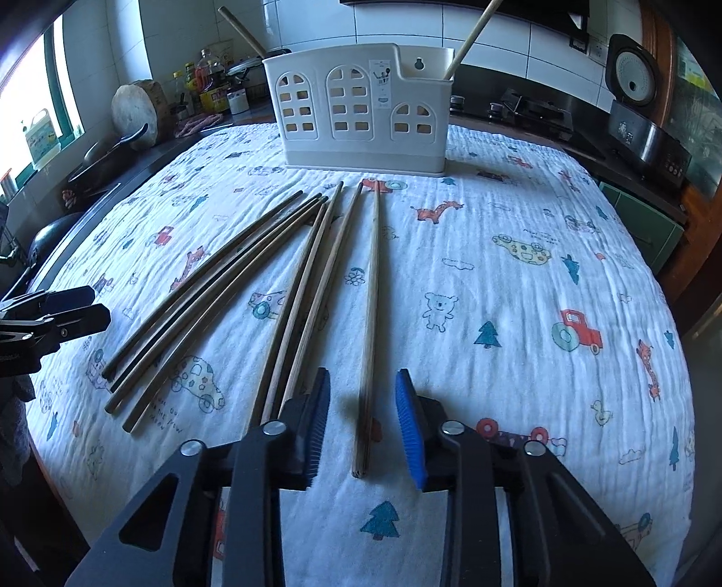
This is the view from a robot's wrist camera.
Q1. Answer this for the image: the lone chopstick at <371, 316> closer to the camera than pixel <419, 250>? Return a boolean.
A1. true

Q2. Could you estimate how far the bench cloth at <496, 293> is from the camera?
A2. 16.1 cm

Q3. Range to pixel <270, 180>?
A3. 27.6 cm

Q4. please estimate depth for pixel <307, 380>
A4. 13.6 cm

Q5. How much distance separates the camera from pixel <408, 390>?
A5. 10.0 cm

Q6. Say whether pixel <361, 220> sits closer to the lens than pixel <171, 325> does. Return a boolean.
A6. false

